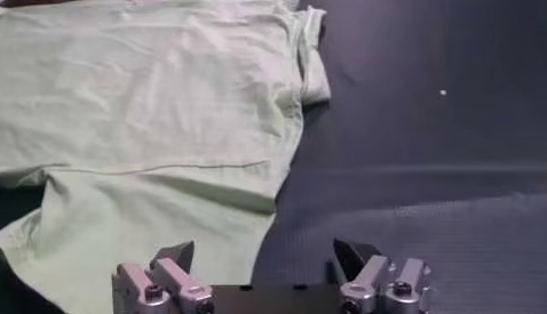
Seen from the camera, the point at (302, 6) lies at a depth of 21in.
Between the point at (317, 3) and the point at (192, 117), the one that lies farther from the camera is the point at (317, 3).
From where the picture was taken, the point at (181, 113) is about 14in away.
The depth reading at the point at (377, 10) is 20in.
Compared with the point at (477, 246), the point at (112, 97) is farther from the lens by 6in.
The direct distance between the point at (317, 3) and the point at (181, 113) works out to 11in.
